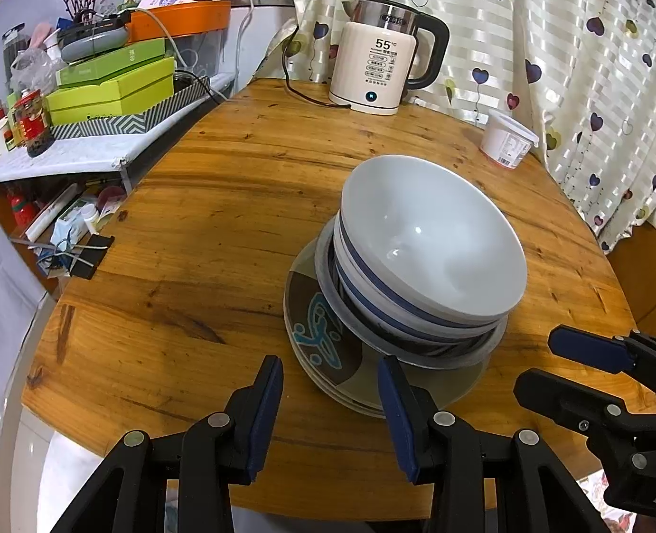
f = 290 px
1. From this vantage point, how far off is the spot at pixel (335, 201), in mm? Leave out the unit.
299
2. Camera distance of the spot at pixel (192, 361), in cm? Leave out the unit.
17.3
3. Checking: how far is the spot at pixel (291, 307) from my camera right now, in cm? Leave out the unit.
17.3
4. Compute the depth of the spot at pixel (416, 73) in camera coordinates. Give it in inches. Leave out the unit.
21.1
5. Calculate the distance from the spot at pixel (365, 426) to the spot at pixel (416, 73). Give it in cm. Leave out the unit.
67.9
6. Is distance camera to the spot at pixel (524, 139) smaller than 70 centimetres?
Yes
